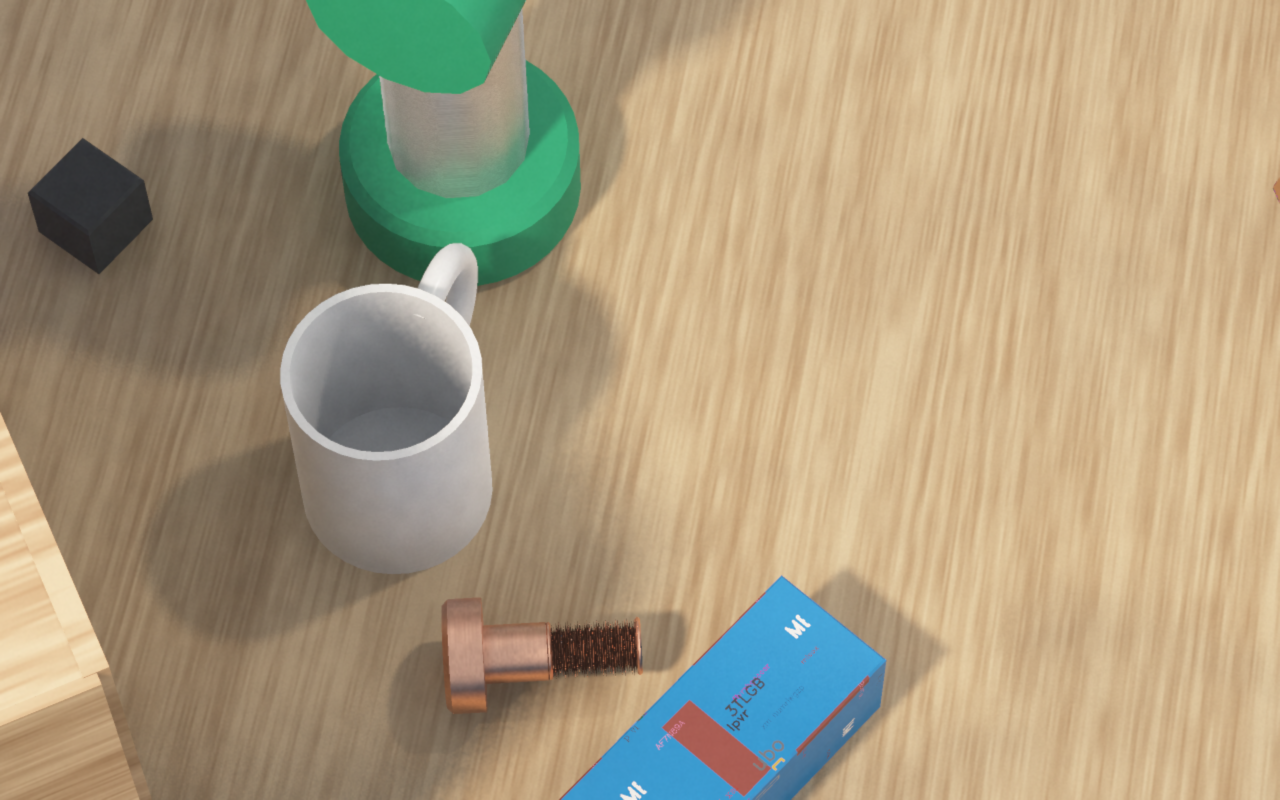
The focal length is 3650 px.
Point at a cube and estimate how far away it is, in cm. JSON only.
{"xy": [90, 206], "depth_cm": 127.5}
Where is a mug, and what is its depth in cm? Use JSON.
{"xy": [392, 400], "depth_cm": 126.0}
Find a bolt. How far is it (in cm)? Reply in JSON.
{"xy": [523, 652], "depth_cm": 119.4}
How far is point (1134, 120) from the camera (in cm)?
132.4
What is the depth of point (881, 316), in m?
1.29
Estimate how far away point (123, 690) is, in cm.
121.8
